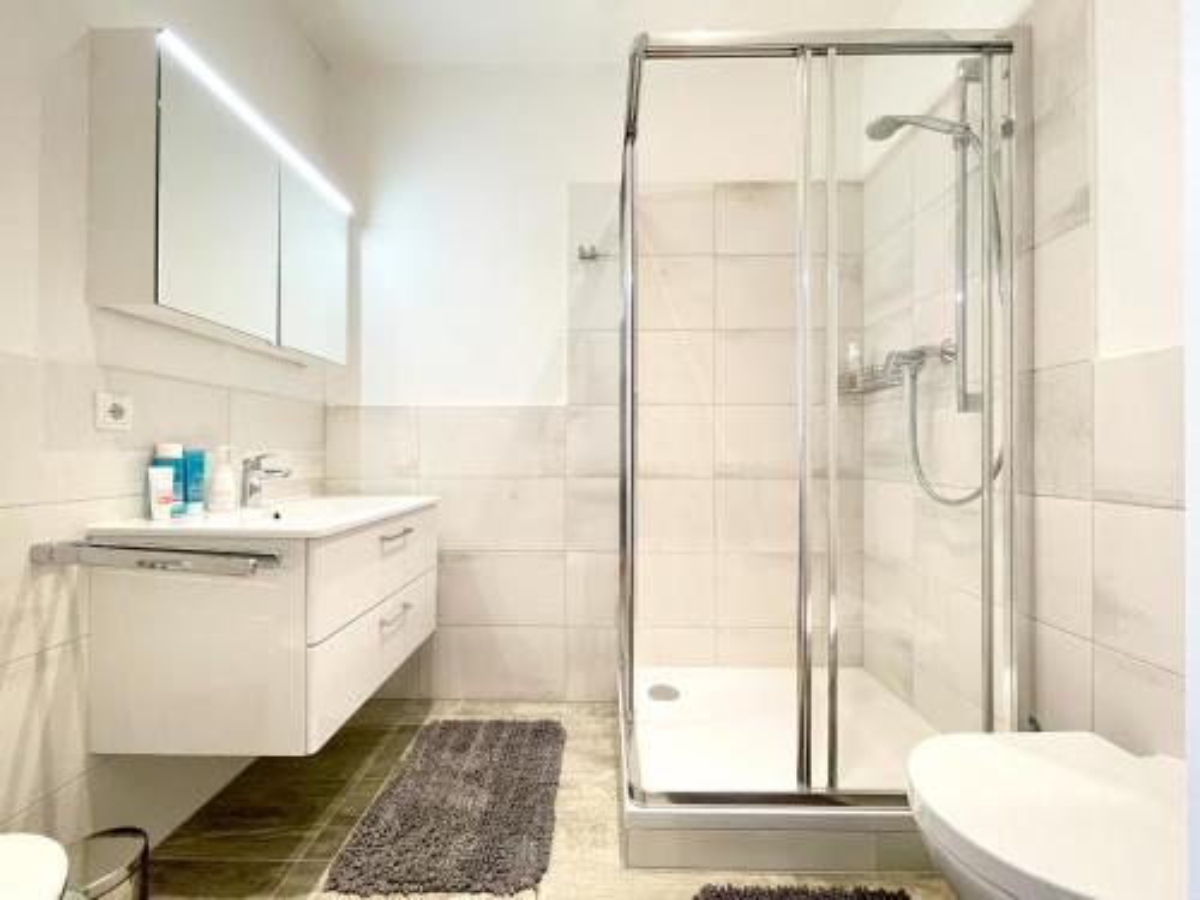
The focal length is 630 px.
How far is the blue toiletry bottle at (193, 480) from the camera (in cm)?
156.9
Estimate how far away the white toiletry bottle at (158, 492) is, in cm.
144.1
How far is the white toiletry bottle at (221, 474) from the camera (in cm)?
162.9
